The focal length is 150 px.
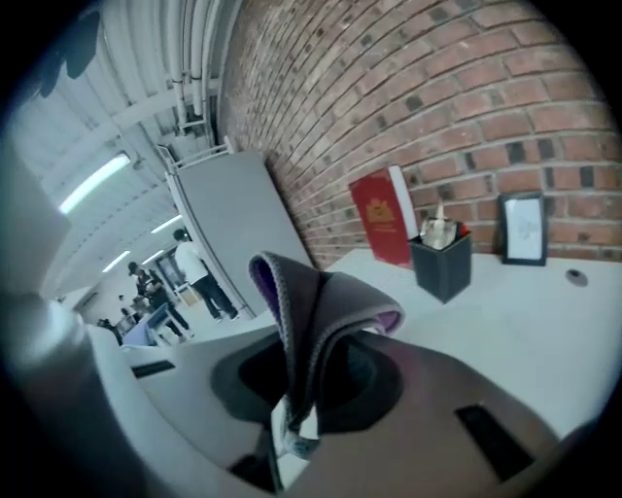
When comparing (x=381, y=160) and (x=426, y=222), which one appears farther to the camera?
(x=381, y=160)

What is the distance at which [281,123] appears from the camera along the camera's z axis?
0.601 metres

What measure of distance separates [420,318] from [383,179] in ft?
1.011

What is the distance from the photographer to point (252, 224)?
793 millimetres

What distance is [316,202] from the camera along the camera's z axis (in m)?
0.736

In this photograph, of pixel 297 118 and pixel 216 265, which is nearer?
pixel 297 118

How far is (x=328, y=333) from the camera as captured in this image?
7.6 centimetres

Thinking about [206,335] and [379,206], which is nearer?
[379,206]

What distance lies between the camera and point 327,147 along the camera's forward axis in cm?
49.9

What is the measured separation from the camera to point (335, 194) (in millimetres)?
602

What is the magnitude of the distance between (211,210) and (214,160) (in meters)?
0.301

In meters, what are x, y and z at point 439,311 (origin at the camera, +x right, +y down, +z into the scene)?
(0.237, 0.116, 0.211)

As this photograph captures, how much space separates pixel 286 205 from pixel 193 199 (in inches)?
23.41

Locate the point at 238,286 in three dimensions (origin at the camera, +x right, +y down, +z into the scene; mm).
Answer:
(-414, 202, 748)

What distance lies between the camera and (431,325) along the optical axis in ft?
0.656

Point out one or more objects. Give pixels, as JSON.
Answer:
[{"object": "cloth", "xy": [326, 311]}]

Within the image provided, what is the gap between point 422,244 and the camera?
0.757 feet

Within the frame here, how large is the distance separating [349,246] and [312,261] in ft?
1.605
